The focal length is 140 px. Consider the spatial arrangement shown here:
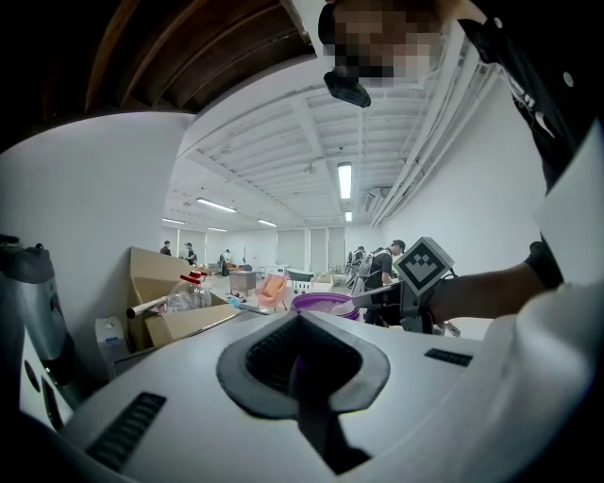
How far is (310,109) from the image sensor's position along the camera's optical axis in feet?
3.820

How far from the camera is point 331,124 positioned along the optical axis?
135.9 cm

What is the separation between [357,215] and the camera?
4.228 meters

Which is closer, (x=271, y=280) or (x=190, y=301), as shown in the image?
(x=190, y=301)

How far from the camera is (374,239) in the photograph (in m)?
4.292

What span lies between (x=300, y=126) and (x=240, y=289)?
4464 mm

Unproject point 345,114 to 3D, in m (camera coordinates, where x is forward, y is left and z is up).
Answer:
(1.200, -0.511, 1.379)

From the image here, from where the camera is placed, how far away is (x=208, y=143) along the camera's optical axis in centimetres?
157.3

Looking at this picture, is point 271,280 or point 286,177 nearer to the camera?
point 286,177

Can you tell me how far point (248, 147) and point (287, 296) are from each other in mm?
3287

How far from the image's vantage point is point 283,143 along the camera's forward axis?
1.744 m

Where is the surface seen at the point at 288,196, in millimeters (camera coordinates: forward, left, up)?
(3611, 272, 1171)

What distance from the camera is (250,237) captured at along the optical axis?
4.899m

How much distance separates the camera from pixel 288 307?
11.404 ft

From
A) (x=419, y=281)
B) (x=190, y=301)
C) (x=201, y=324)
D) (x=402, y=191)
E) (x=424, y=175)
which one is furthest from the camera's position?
(x=402, y=191)

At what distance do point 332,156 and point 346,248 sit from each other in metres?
3.240

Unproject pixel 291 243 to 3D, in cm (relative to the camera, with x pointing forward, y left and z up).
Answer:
(482.1, 25.9, -8.1)

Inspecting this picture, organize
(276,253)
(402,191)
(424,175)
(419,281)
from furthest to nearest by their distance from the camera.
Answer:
(276,253) → (402,191) → (424,175) → (419,281)

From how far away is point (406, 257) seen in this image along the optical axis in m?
0.182

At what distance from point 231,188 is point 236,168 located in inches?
30.04

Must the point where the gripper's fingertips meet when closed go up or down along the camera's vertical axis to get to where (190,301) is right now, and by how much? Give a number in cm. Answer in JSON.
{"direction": "down", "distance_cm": 26.1}

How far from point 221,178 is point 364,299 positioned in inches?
111.82

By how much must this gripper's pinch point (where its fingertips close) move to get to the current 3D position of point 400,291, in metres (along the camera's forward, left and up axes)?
(0.076, -0.150, -0.025)

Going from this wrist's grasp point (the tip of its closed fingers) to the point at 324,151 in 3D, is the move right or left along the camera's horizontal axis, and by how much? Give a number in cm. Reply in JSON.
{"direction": "right", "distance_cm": 34.1}

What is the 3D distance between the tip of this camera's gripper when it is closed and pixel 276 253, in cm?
478.5

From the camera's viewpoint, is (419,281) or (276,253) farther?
(276,253)

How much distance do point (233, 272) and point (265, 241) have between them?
4.901ft
